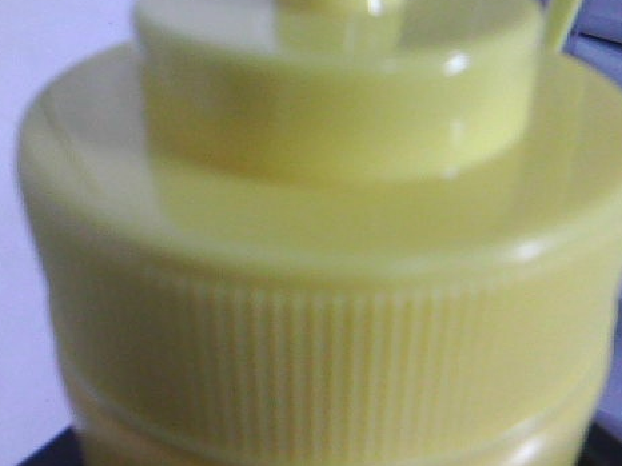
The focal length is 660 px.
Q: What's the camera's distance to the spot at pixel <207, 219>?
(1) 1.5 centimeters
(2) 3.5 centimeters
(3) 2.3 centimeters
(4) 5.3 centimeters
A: 4
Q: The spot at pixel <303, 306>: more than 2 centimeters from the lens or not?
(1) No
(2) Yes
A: 2
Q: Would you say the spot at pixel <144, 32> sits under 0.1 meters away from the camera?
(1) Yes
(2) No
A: 1
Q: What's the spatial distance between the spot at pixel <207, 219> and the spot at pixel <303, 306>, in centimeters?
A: 1.1 centimeters.
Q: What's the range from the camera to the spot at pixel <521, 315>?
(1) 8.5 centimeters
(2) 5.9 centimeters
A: 2
